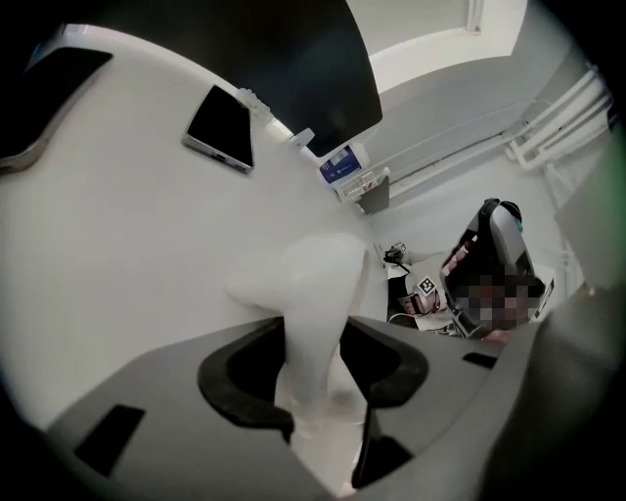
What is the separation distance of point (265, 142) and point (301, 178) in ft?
0.323

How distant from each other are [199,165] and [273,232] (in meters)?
0.091

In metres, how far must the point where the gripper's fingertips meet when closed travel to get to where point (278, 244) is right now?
0.082

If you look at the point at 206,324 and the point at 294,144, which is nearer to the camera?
the point at 206,324

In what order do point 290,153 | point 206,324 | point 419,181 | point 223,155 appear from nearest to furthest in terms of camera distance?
point 206,324 < point 223,155 < point 290,153 < point 419,181

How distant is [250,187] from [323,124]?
317 millimetres

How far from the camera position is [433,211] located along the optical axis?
1428 millimetres

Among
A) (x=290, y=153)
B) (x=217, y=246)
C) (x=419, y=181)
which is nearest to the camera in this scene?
(x=217, y=246)

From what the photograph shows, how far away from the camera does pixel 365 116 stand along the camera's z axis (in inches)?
12.30

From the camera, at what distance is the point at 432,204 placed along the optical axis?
142.2 centimetres

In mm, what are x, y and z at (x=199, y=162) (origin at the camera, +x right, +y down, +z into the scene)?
(-95, -72, 95)

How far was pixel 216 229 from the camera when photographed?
0.095m

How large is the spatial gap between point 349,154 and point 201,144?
0.367 m

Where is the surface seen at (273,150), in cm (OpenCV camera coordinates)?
(-6.8, -17.0, 22.1)

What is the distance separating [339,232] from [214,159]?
298 mm

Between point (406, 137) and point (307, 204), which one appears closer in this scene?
point (307, 204)

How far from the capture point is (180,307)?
5.9cm

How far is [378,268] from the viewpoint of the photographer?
71.5cm

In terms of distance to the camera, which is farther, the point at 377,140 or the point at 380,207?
the point at 380,207

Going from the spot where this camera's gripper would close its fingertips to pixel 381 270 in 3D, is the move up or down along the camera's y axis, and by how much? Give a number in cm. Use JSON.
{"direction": "down", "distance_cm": 7.1}

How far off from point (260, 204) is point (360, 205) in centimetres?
105.0

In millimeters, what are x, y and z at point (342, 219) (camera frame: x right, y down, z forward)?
(91, -92, 439)

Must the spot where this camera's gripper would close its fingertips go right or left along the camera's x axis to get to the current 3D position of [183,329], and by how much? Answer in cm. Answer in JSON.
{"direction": "left", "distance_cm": 7.4}

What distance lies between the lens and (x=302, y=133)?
0.317 meters

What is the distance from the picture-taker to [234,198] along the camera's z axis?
11.8cm

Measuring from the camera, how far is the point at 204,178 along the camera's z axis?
9.7 cm

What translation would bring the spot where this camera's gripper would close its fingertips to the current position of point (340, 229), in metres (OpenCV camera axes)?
(0.065, -0.106, 0.269)
